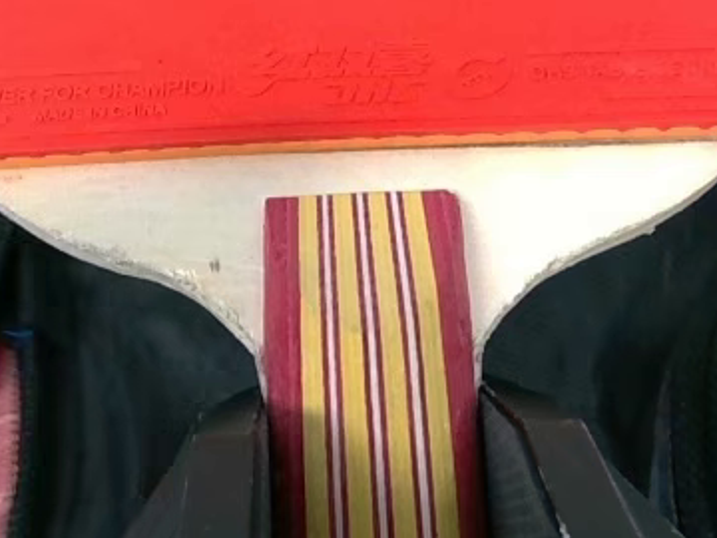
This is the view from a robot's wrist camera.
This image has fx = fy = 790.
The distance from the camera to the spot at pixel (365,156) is 110 millimetres.
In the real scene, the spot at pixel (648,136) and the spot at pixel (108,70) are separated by 75 millimetres, point to point.
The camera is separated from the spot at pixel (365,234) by 101 millimetres.
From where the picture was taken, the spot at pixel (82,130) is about 109 millimetres away.
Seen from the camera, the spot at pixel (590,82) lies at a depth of 114 millimetres.
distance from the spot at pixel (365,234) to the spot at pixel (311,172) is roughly 14 millimetres
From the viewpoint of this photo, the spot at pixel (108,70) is 112 millimetres away.
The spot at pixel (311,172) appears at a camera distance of 109 millimetres.
